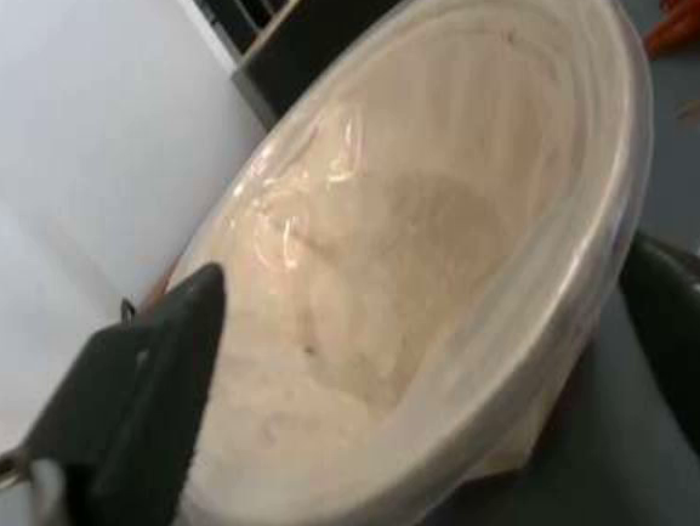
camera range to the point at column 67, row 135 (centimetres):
41.7
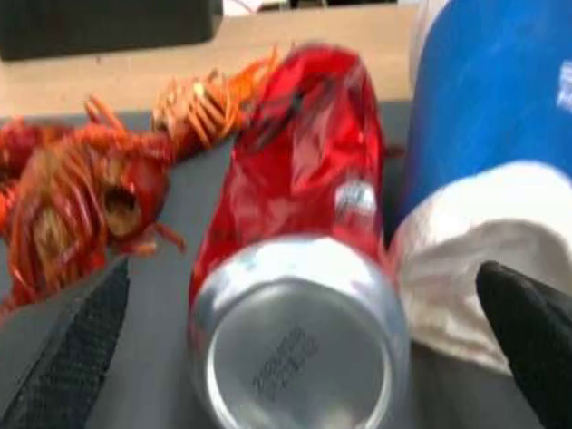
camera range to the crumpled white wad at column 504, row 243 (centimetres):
12.5
